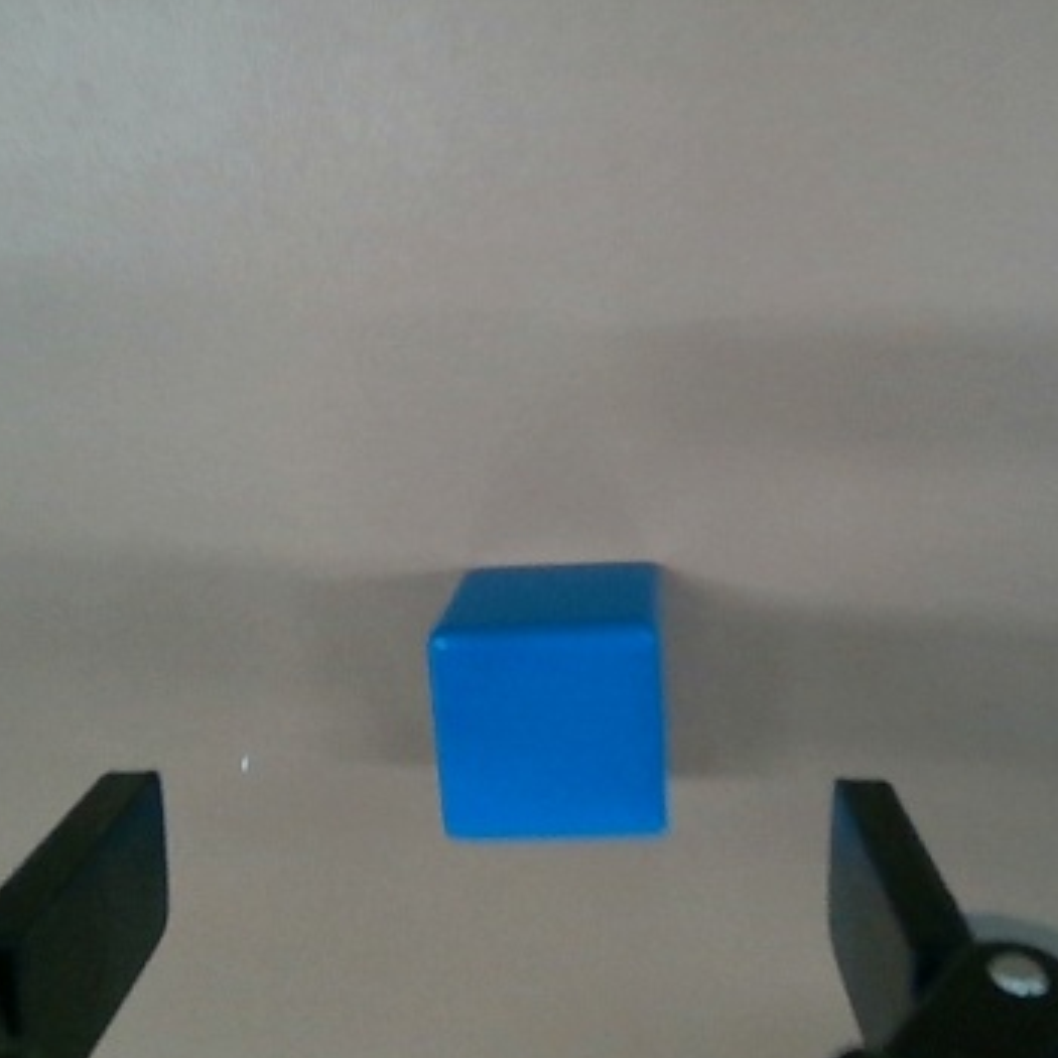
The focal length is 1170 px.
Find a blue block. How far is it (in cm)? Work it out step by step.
Location: (551, 711)
Edge pixels: (543, 565), (552, 834)
Size in the image = sqrt((552 - 543)**2 + (834 - 565)**2) = 269 px
Actual size ~ 6.4 cm
Depth = focal length * actual size / size in the image = 1170 * 6.4 / 269 = 27.8 cm
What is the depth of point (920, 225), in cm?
28.2
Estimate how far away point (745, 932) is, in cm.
31.4
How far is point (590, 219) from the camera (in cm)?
28.7
